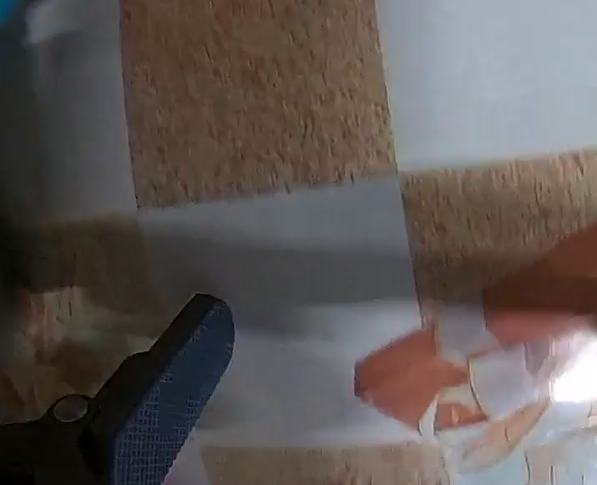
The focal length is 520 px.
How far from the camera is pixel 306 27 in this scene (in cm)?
9.9

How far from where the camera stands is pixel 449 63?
101 millimetres

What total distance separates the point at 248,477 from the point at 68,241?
0.259 ft

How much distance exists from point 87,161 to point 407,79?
0.086 metres

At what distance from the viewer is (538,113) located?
0.322 ft

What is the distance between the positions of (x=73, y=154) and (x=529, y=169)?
4.55 inches

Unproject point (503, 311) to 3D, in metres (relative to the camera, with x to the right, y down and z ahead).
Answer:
(0.045, 0.016, 0.108)

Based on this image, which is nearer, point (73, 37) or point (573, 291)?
point (573, 291)

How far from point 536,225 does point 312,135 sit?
0.052 m

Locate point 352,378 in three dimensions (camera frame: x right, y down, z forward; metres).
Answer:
(0.012, 0.033, 0.120)

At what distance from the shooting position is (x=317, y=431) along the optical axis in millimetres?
126

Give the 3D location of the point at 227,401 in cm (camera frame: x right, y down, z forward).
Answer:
(-2.0, 4.2, 13.0)

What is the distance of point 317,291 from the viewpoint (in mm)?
118

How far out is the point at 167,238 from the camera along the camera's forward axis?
4.96 inches

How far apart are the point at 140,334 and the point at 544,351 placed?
101mm

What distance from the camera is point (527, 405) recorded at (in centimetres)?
11.0

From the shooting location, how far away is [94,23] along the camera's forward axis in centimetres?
12.2

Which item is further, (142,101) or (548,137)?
(142,101)

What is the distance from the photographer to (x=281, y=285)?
120 mm

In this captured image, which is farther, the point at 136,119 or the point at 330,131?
the point at 136,119

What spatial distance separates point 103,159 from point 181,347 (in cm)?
5.5
